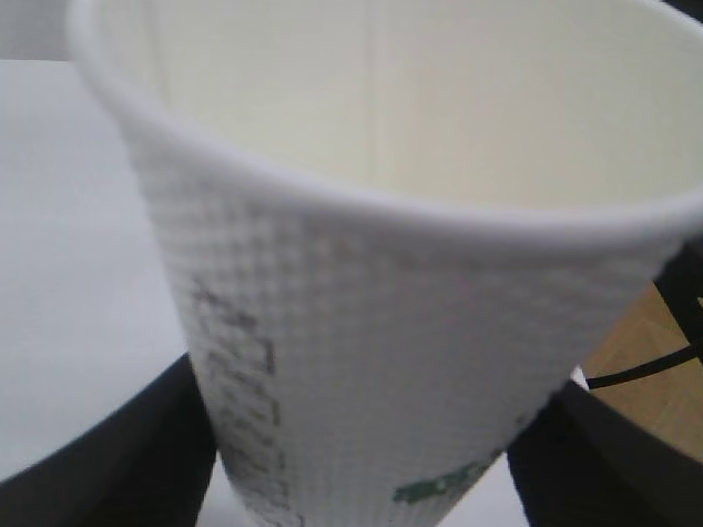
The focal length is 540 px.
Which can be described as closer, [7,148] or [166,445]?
[166,445]

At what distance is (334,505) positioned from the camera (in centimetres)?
9.7

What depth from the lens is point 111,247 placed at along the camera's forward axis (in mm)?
335

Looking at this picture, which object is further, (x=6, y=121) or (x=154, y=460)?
(x=6, y=121)

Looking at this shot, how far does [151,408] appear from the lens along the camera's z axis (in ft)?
0.302

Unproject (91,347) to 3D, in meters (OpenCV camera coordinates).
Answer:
(-0.129, 0.042, 0.275)

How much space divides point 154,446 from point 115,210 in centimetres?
31.2

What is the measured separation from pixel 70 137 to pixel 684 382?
105.3cm

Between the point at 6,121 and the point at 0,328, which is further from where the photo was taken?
the point at 6,121

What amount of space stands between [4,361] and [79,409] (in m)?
0.053

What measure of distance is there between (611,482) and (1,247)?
35.5 cm

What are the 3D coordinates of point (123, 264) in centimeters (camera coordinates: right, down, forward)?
(-13.4, 0.1, 32.4)

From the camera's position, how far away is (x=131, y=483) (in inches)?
3.09

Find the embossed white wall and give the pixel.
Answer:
(374,351)

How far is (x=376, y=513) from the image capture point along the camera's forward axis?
9.8 cm

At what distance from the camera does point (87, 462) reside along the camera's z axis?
7.7 centimetres

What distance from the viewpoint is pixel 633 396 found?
983 mm

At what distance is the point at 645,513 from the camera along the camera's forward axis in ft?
0.218
